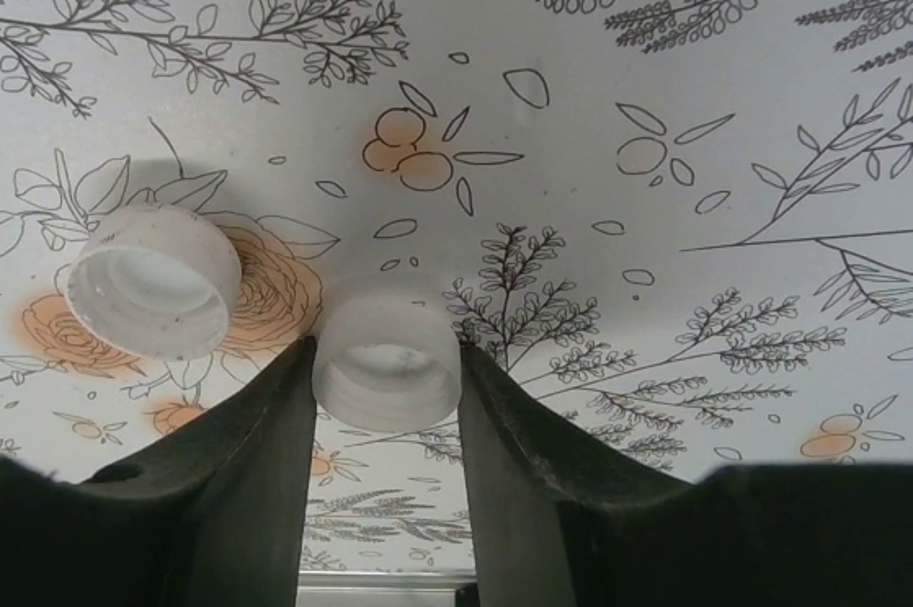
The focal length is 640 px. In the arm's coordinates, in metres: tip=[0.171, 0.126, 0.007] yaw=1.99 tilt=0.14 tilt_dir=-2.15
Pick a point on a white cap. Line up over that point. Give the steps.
White cap: pixel (387, 348)
Going straight down, the gripper lands at: (386, 355)
Offset right in the image ≈ 0.001 m
Offset up in the image ≈ 0.009 m
Image right, in the arm's axes = (cos(yaw), sin(yaw)) = (cos(1.99), sin(1.99)) = (-0.407, 0.913)
Image up, in the arm's axes = (-sin(yaw), cos(yaw)) = (-0.913, -0.407)
Move = offset right * image right + offset up * image up = 0.001 * (-0.407, 0.913) + 0.009 * (-0.913, -0.407) = (-0.009, -0.003) m
New position = tip + move = (0.171, 0.126) + (-0.009, -0.003) = (0.162, 0.123) m
Distance to move = sqrt((-0.009)^2 + (-0.003)^2) = 0.009 m
Lined up before moving (within 0.02 m)? 0.009 < 0.02, so yes
